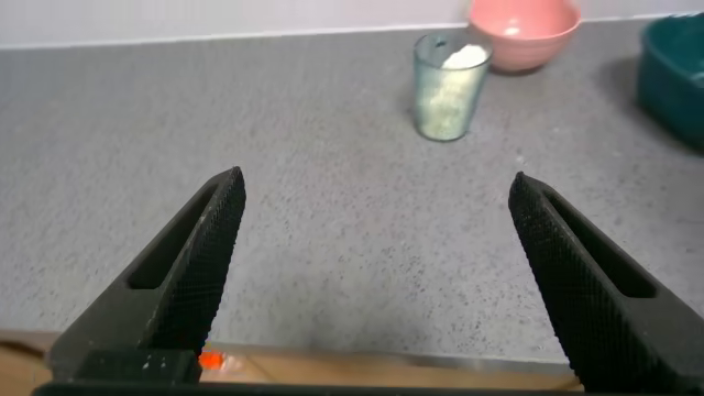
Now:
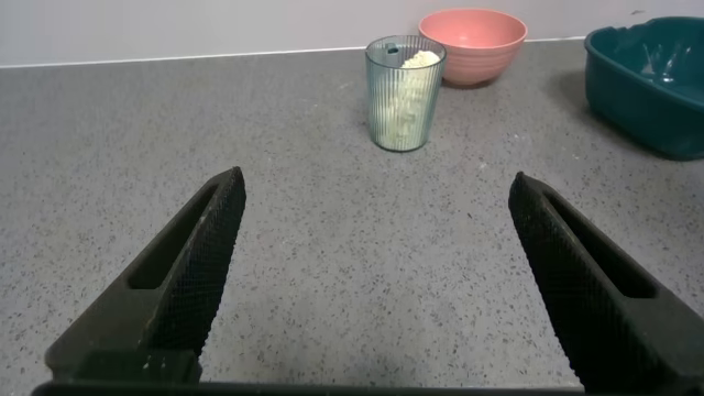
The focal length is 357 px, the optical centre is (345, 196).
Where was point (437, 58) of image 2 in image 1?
[482, 56]
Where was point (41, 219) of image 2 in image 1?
[132, 191]
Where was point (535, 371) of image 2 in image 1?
[545, 349]
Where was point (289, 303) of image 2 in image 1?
[338, 276]
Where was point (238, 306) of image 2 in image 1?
[296, 275]
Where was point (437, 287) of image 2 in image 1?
[466, 271]
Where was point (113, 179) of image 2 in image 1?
[187, 157]
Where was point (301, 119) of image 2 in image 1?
[350, 104]
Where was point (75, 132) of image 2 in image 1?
[150, 111]
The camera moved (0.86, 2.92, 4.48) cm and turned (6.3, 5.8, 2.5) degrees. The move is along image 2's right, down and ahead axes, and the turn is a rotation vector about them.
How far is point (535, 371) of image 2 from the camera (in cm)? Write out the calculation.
In image 1: (545, 349)
Lens distortion: small
Without the rotation = (545, 349) rotated by (-6.3, -5.8, -2.5) degrees = (516, 380)
Disparity in x = 516 − 535 = -19 px
Pixels from centre = 516 − 345 = 171 px
Depth = (focal length × move right − pixels from centre × move ahead) ÷ disparity = (357 × 0.86 − 171 × 4.48) ÷ (-19) = (307.02 − 766.08) ÷ (-19) = -459.06 ÷ (-19) = 24.2 cm
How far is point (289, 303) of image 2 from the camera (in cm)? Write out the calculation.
In image 1: (338, 276)
Lens distortion: small
Without the rotation = (338, 276) rotated by (-6.3, -5.8, -2.5) degrees = (305, 320)
Disparity in y = 320 − 303 = 17 px
Pixels from centre = 320 − 196 = 124 px
Depth = (focal length × move down − pixels from centre × move ahead) ÷ disparity = (357 × 2.92 − 124 × 4.48) ÷ 17 = (1042.44 − 555.52) ÷ 17 = 486.92 ÷ 17 = 28.6 cm
